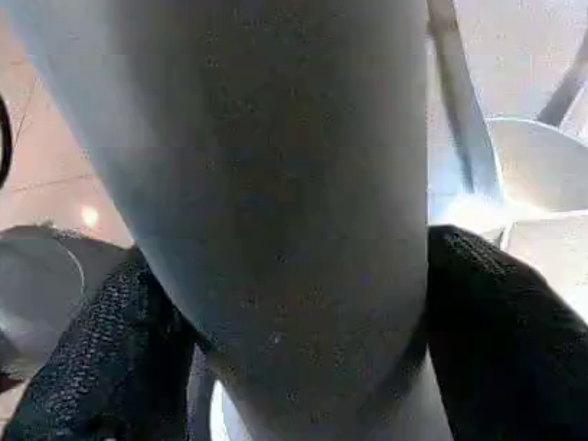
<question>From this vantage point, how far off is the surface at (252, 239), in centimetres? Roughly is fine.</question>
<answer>6 centimetres.</answer>
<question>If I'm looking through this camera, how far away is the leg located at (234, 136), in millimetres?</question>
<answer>54 millimetres.</answer>
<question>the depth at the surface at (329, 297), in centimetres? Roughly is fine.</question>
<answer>7 centimetres.</answer>
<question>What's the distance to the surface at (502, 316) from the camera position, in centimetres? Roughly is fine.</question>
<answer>8 centimetres.</answer>
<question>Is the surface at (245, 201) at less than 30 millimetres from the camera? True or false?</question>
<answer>False.</answer>
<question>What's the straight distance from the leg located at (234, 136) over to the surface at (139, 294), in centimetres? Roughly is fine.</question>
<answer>4 centimetres.</answer>
